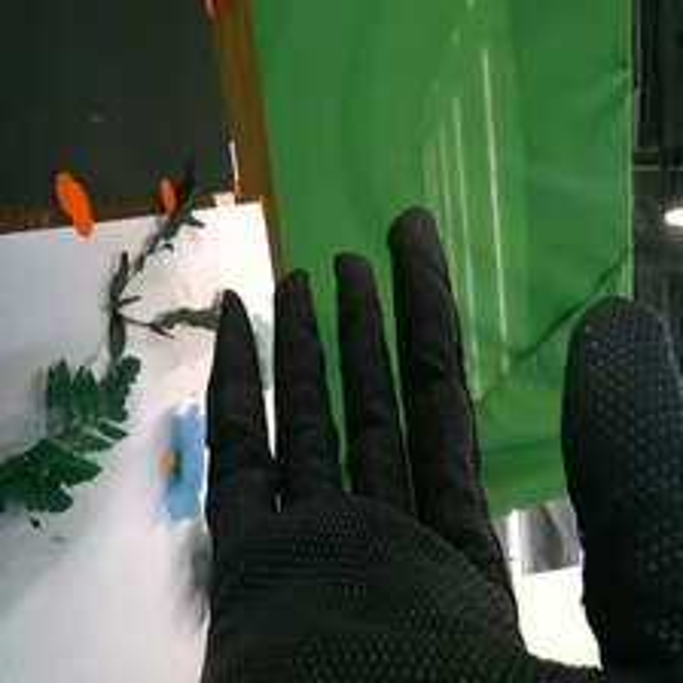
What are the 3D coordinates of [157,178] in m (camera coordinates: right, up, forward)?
(-0.145, 0.070, 0.265)

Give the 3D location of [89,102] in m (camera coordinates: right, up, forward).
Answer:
(-0.159, 0.083, 0.213)

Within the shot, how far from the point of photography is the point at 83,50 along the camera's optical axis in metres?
0.21

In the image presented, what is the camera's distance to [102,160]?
21.8 cm

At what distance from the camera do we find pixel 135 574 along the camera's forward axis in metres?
0.21

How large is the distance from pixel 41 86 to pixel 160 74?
107mm

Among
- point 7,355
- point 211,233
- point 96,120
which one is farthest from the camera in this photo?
point 211,233

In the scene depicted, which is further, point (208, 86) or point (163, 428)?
point (208, 86)

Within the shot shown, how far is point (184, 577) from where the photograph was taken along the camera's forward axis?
0.25 meters

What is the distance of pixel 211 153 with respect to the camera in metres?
0.35

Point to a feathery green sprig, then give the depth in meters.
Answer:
[65, 446], 0.175 meters

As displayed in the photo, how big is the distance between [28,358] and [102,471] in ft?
0.16

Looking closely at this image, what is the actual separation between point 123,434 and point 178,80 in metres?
0.19

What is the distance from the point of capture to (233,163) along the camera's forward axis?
39.6 cm

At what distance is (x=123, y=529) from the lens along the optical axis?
20.5 centimetres

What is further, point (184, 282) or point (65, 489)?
point (184, 282)

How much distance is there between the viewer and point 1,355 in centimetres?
15.5

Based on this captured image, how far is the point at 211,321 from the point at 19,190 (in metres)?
0.16
